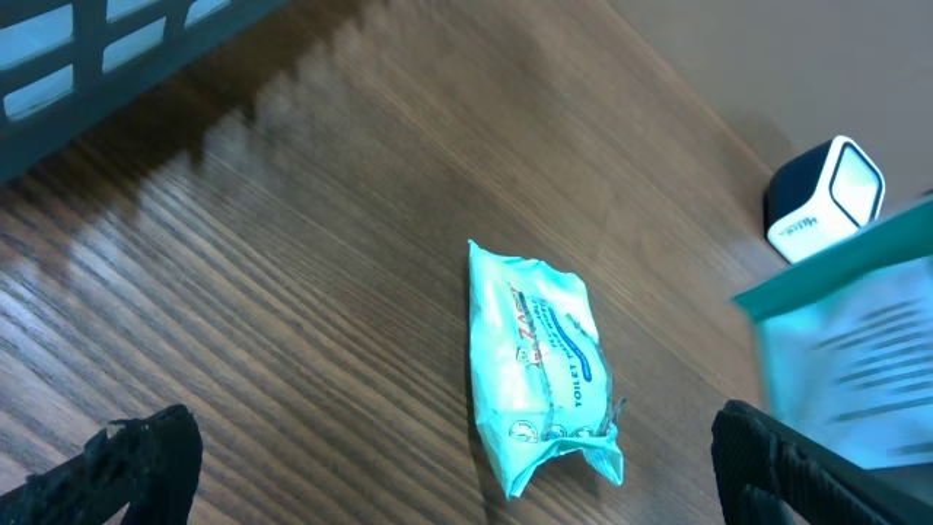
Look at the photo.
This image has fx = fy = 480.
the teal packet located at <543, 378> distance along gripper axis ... 9.3 centimetres
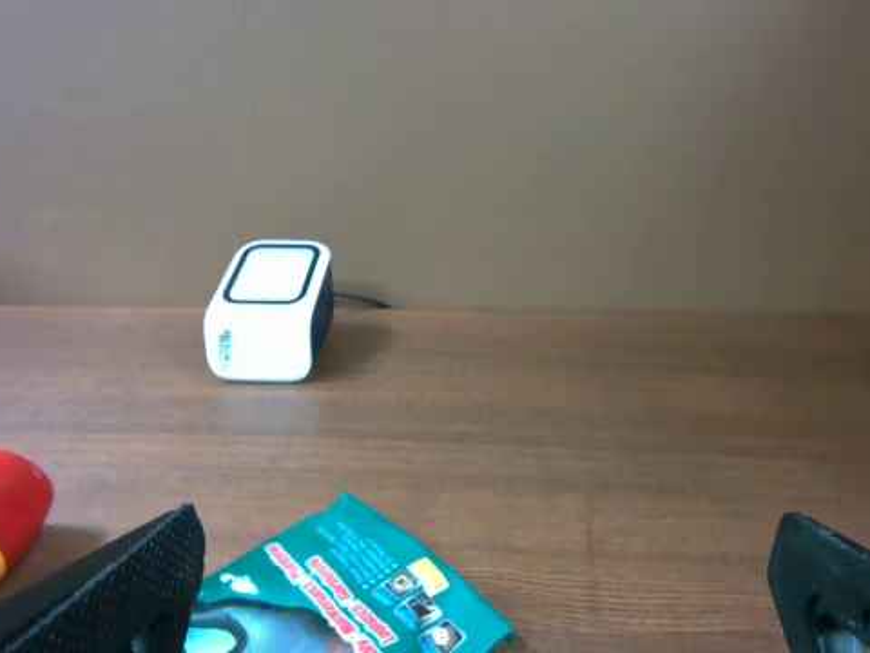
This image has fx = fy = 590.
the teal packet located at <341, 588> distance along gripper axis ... 13.2 centimetres
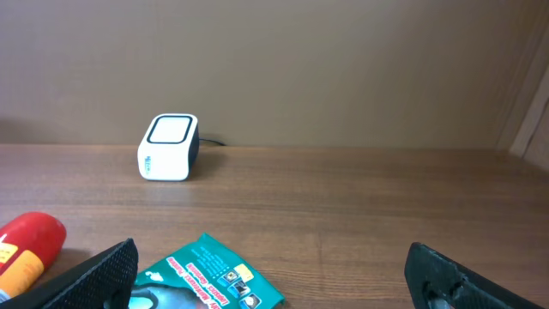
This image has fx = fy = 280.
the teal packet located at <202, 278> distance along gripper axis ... 13.2 centimetres
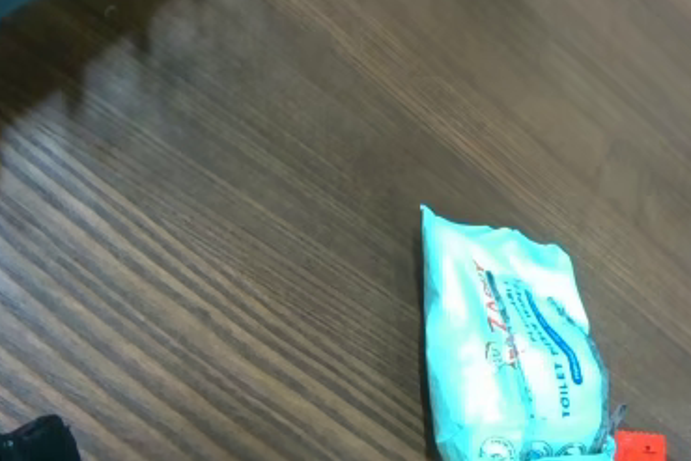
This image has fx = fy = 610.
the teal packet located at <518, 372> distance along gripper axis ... 9.6 centimetres
